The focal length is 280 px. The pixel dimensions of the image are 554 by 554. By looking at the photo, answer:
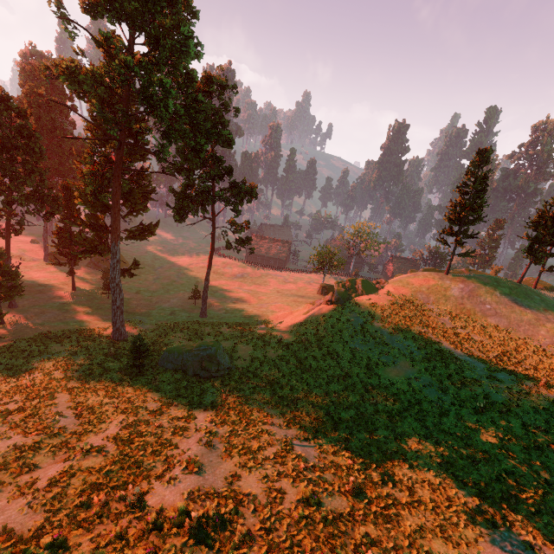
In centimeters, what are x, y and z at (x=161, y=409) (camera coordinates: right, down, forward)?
(-747, 853, 1791)

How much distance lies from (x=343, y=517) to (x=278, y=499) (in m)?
2.62

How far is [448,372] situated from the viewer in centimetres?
2223

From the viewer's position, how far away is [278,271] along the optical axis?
75062 millimetres

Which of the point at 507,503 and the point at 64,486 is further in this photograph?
the point at 507,503

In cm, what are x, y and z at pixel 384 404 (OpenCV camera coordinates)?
(781, 925, 2006)

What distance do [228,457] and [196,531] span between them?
16.8 ft

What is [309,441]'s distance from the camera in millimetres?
16391

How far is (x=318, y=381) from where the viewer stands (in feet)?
76.6

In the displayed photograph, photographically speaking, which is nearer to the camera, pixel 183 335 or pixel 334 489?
pixel 334 489

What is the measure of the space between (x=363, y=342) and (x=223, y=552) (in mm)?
21177

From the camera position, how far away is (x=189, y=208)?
1268 inches

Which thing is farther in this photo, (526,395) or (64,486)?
(526,395)

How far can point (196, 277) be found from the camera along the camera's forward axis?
60781 millimetres

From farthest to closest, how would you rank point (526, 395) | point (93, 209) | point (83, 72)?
point (93, 209), point (83, 72), point (526, 395)

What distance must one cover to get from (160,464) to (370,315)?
78.0 feet

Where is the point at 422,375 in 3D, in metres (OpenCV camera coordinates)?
(11.82, 7.96, 22.45)

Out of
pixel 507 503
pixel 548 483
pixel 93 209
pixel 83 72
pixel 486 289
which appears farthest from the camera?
pixel 486 289

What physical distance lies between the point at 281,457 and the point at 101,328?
28584 millimetres

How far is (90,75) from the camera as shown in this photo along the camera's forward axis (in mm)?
23922

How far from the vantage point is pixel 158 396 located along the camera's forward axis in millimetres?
19969

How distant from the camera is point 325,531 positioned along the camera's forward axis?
33.1 feet

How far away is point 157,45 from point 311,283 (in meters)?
53.0
